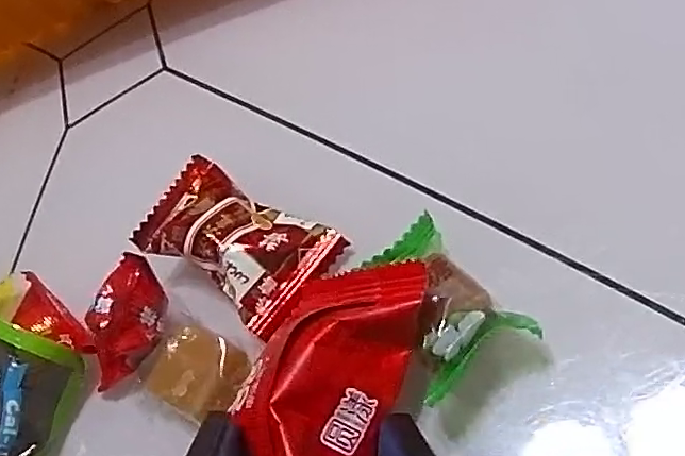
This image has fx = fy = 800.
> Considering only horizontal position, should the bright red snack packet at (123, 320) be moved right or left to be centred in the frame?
right
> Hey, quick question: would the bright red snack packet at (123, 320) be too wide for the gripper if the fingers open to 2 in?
no
